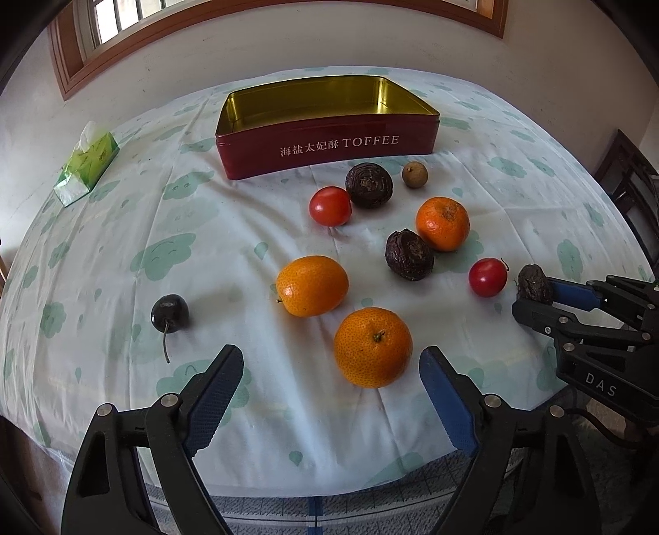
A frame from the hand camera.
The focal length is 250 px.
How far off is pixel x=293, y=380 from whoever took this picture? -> 0.133 m from the camera.
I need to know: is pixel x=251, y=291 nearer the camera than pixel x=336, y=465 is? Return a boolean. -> false
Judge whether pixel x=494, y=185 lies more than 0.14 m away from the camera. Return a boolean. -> true
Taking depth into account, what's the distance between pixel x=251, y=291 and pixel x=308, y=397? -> 0.078 m or so.
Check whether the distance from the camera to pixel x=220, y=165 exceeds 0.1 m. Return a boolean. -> true
